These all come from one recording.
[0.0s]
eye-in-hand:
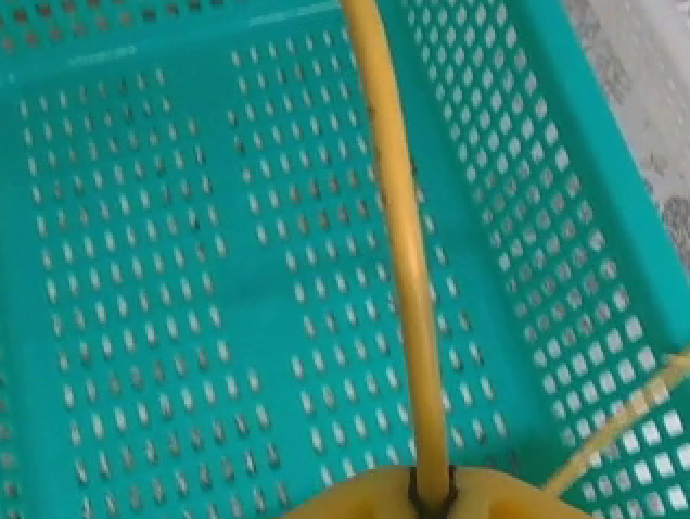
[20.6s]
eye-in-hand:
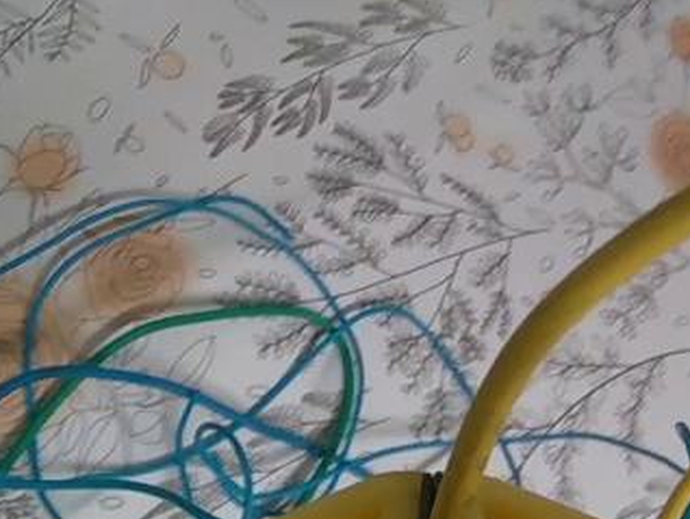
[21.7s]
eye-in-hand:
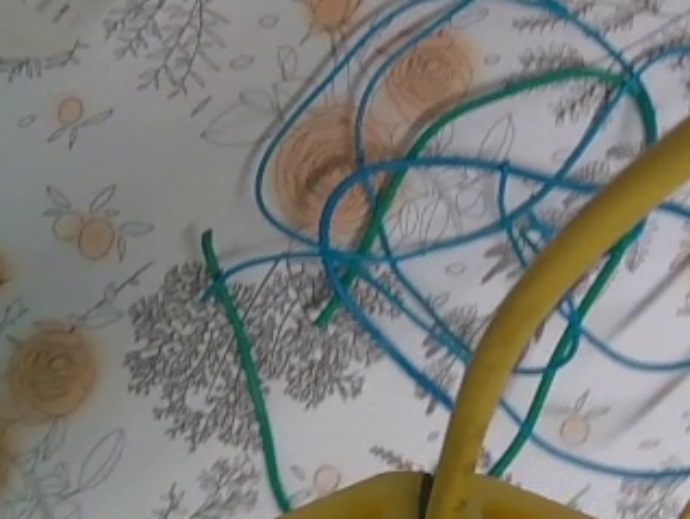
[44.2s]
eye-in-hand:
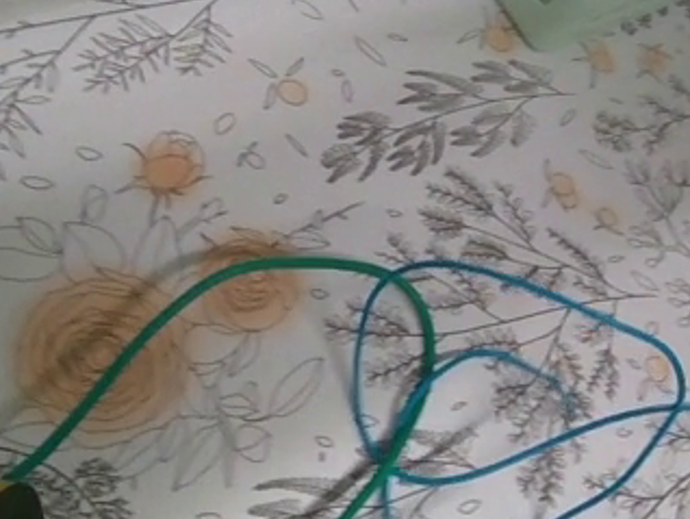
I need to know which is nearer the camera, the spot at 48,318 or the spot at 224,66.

The spot at 48,318

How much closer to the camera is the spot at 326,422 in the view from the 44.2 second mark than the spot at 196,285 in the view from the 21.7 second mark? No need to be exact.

0.04 meters

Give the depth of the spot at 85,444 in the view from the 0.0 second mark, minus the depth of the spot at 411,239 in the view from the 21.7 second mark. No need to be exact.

0.09 meters

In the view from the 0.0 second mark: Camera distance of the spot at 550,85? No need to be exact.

About 0.29 meters

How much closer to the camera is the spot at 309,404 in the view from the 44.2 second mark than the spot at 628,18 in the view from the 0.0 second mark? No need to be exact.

0.13 meters

